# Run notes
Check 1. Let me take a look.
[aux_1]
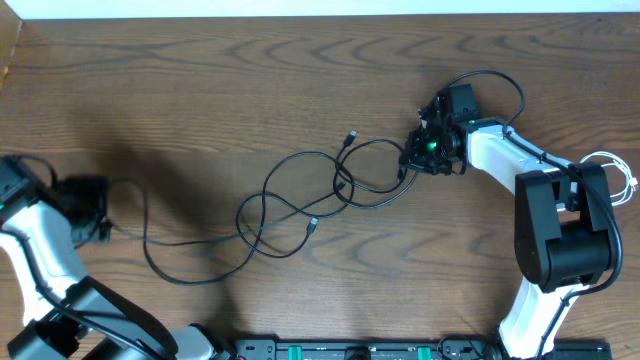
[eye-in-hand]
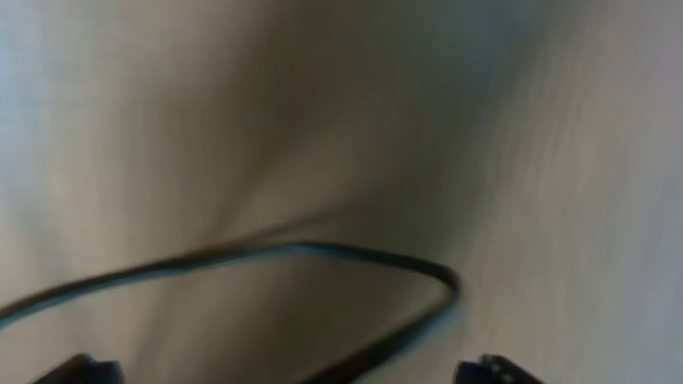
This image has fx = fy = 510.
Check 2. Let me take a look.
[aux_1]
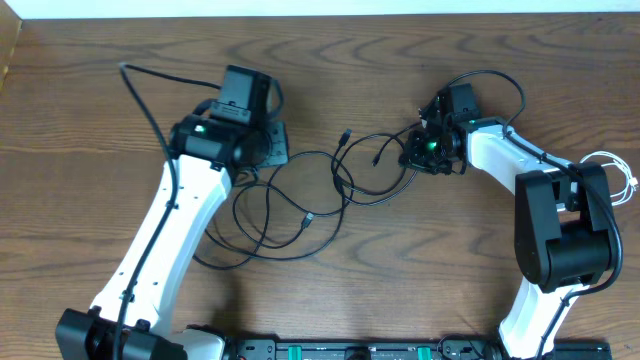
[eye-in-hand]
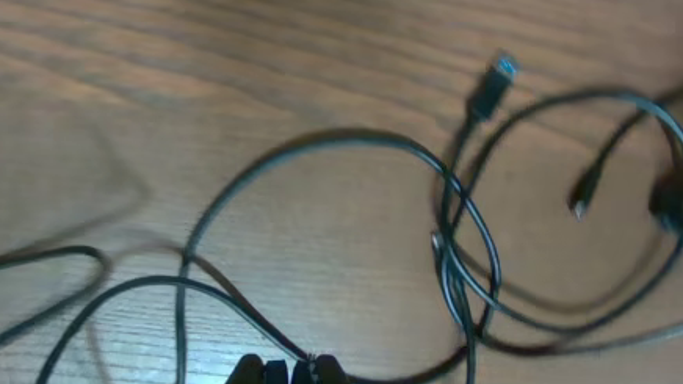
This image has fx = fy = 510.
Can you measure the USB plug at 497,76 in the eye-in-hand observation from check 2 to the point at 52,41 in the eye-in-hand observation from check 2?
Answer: about 24.1 cm
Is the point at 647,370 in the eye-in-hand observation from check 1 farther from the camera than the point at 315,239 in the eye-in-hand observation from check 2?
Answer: yes
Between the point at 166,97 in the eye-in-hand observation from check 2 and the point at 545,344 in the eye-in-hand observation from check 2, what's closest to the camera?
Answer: the point at 166,97 in the eye-in-hand observation from check 2
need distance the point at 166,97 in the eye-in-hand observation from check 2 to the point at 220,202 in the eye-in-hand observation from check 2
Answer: about 6.1 cm
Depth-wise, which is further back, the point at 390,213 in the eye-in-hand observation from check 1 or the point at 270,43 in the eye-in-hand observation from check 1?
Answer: the point at 390,213 in the eye-in-hand observation from check 1
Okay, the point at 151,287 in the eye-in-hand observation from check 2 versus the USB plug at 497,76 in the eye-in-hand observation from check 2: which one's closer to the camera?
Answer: the point at 151,287 in the eye-in-hand observation from check 2
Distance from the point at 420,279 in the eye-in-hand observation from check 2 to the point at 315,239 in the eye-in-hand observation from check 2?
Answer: about 6.6 cm
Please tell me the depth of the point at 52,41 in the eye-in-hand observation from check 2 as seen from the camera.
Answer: about 24.2 cm
